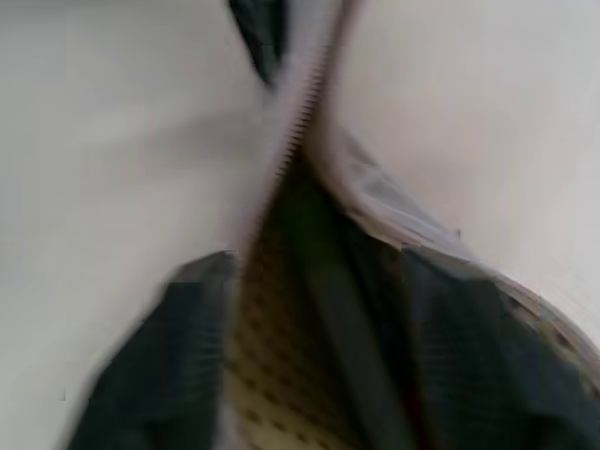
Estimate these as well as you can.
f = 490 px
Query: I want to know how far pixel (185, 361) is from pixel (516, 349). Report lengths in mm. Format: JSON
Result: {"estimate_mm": 44}
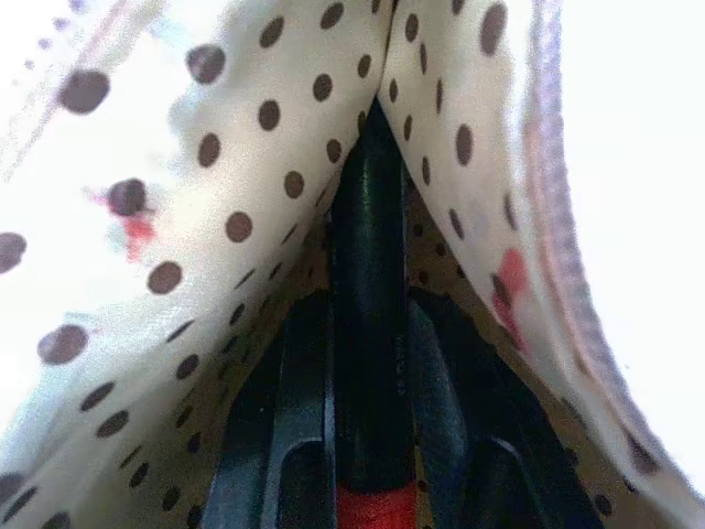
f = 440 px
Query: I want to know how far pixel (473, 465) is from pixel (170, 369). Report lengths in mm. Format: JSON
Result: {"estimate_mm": 47}
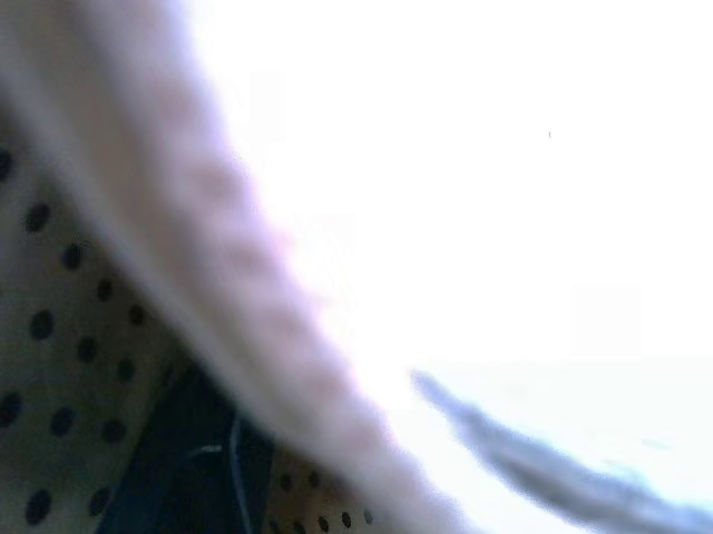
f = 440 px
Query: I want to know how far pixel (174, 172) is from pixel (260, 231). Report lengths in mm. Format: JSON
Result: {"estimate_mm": 15}
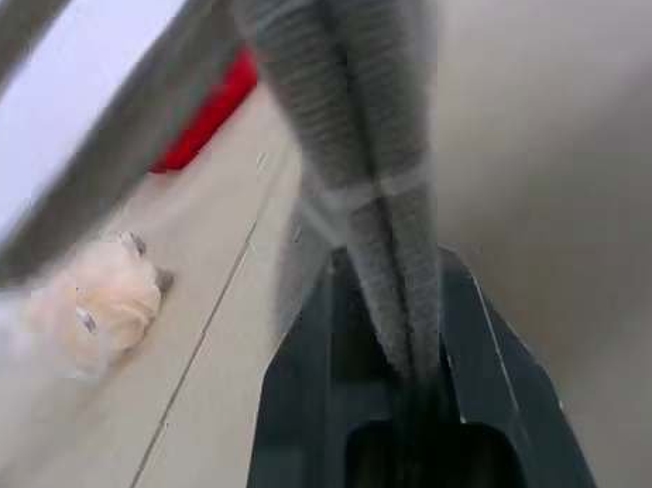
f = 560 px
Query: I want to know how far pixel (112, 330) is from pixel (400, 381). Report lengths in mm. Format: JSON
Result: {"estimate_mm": 334}
